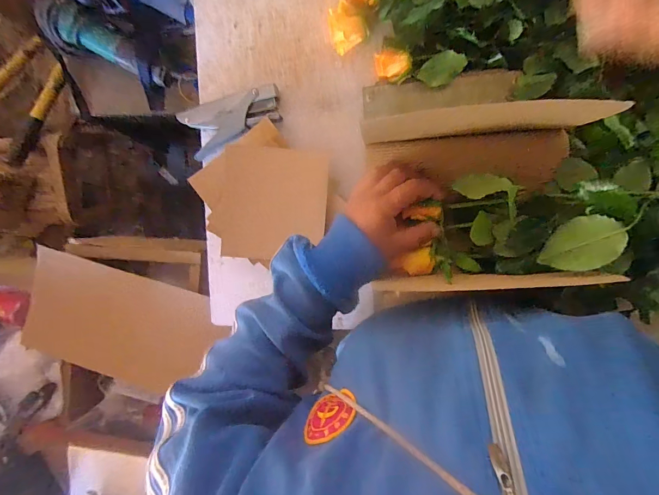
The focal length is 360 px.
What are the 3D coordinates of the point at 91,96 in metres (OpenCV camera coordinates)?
(-0.522, -0.332, 0.781)

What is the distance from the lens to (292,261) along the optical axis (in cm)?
37.0

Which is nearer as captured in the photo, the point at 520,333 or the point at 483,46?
the point at 520,333

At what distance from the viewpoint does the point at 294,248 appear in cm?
37.2

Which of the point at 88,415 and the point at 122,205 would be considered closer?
the point at 88,415

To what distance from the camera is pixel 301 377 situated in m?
0.39

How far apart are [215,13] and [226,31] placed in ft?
0.10

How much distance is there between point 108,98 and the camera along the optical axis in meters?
0.79

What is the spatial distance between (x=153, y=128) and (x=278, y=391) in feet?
3.22

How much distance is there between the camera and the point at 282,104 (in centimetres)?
52.2

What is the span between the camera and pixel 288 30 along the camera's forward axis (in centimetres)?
51.6

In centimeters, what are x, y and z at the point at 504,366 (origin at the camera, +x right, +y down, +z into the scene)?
(12.2, 8.3, 24.9)

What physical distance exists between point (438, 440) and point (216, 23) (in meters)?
0.59

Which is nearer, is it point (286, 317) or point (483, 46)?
point (286, 317)

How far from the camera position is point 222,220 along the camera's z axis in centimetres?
51.4

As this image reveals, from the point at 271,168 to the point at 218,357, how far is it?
10.97 inches

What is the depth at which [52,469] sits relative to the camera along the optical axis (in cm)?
71.1

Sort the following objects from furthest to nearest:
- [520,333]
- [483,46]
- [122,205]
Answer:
1. [122,205]
2. [483,46]
3. [520,333]

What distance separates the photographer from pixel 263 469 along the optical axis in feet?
0.78

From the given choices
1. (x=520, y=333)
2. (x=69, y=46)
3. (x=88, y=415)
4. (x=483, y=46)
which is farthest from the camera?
(x=88, y=415)

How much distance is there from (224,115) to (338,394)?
0.42 meters

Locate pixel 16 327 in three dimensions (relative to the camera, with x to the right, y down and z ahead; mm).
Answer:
(-651, 167, 740)

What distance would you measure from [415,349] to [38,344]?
808mm
